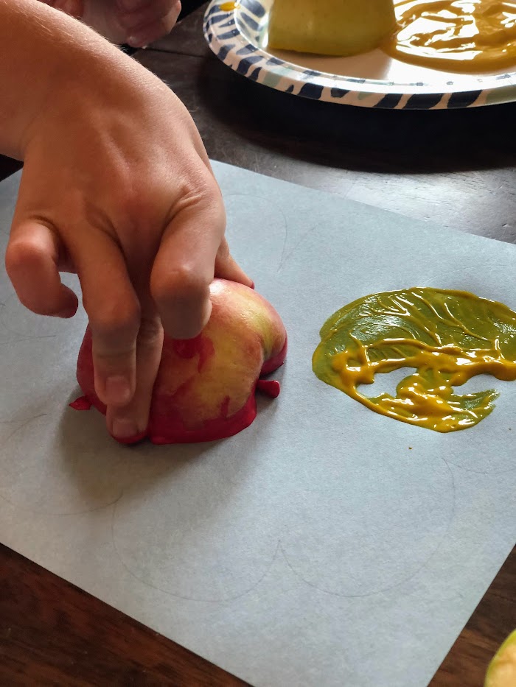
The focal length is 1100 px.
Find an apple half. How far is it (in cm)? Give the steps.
Pixel: (208, 370)
Edge pixels: (77, 409), (282, 323)
Apparent size = sqrt((282 - 77)**2 + (409 - 323)**2) = 222 px
True size ~ 7.2 cm
Depth = focal length * true size / apparent size = 1100 * 7.2 / 222 = 35.7 cm
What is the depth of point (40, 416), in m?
0.365
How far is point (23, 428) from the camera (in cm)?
36.1
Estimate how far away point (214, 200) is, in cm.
29.6
